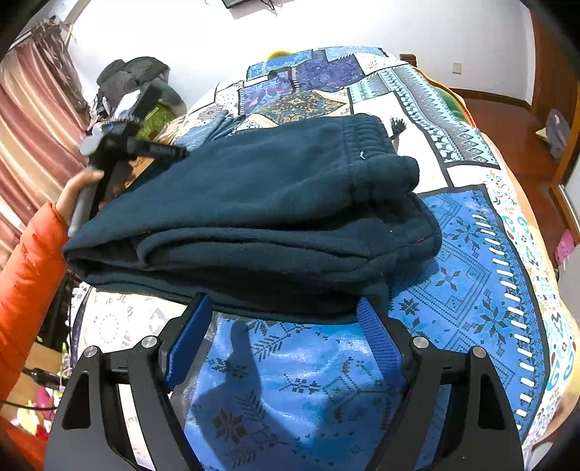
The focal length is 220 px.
Q1. What depth does the camera see the surface at (261, 396) at? No need to be exact.
A1. About 10cm.

Q2. What's the depth of the surface at (223, 371) in this frame? No need to be exact.
A2. About 12cm.

Q3. Hey, which is nearer the camera, the surface at (366, 342) or the surface at (195, 110)?
A3. The surface at (366, 342).

Q4. Compute the depth of the surface at (289, 303) in camera coordinates. No need to be exact.
A4. About 13cm.

Q5. Of the surface at (338, 219) and the surface at (117, 294), which has the smaller depth?
A5. The surface at (338, 219).

Q6. So how far is the surface at (117, 294) from the surface at (338, 219)? No need to be exact.
A6. About 20cm.

